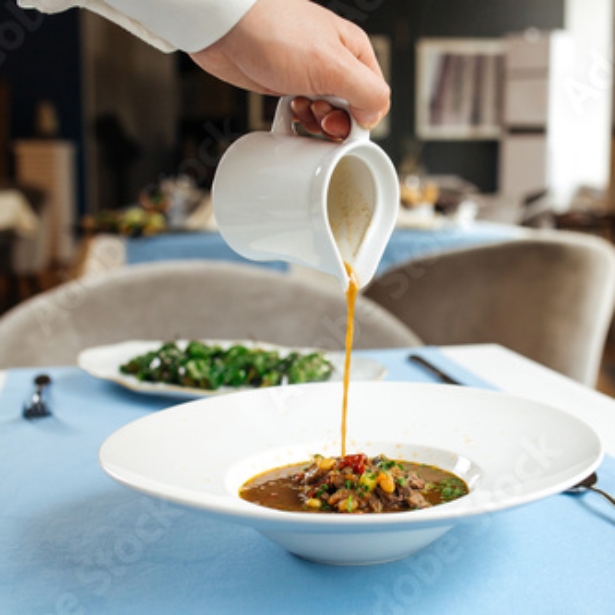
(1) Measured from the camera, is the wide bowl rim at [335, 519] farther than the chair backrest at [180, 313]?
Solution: Nope
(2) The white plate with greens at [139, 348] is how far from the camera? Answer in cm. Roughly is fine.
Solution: The depth is 131 cm.
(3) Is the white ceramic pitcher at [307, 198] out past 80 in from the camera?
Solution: Nope
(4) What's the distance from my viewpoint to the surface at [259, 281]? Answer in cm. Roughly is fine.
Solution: Close to 165 cm.
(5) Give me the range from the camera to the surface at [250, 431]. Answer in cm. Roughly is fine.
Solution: Maybe 95 cm.
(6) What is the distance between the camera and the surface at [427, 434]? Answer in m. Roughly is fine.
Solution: The camera is 0.96 m from the surface at [427, 434].
